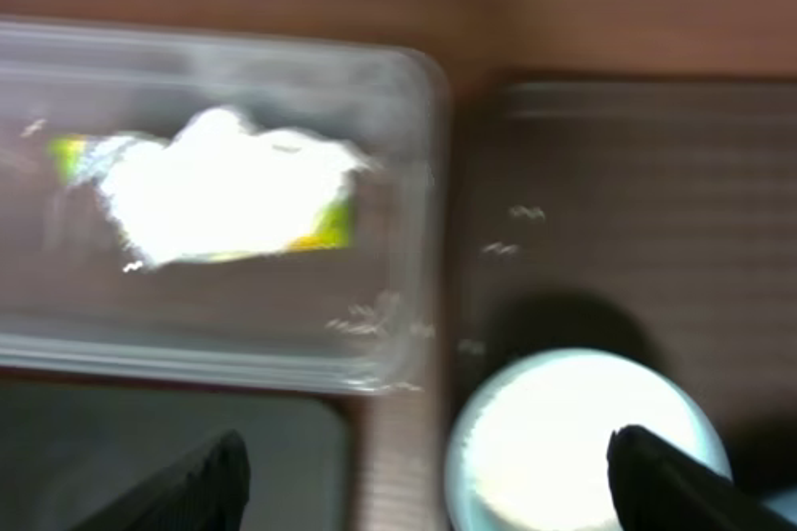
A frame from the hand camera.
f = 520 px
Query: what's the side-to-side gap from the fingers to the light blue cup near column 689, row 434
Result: Right: 120 millimetres.
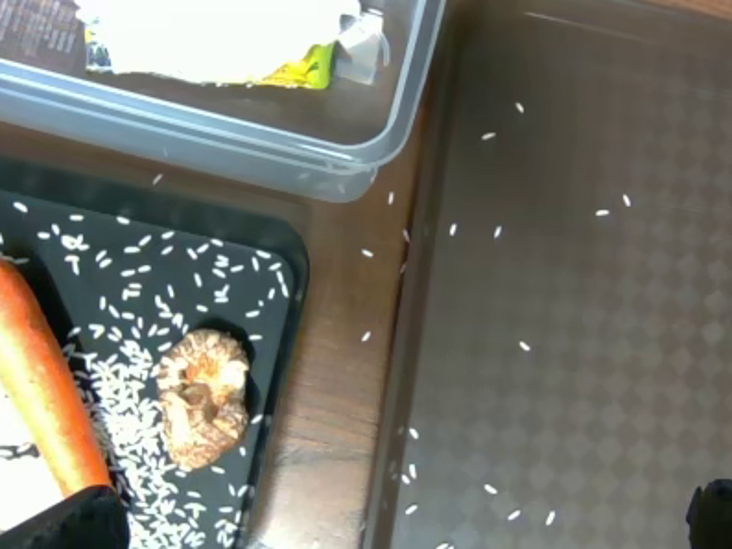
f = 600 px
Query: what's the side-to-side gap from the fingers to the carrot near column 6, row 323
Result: Left: 180 millimetres.
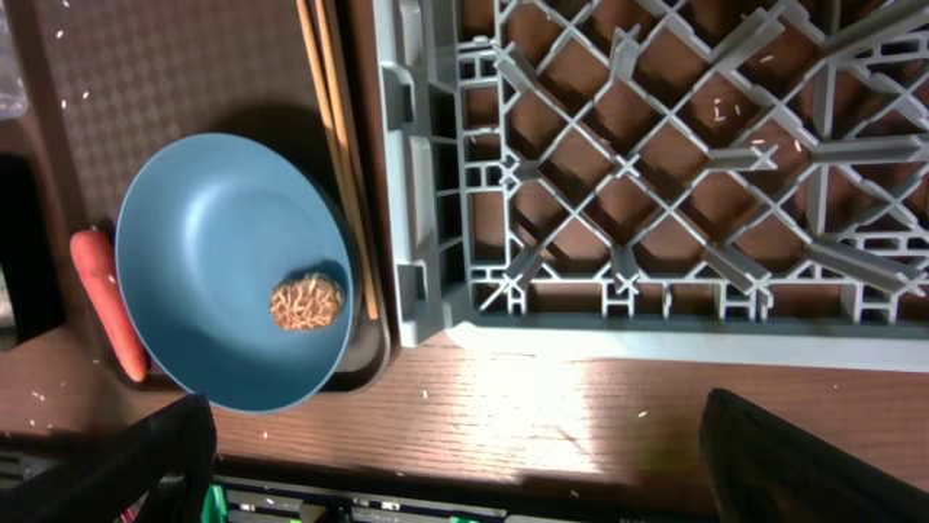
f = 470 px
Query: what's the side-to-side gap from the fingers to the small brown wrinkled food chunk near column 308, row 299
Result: Left: 111 millimetres.
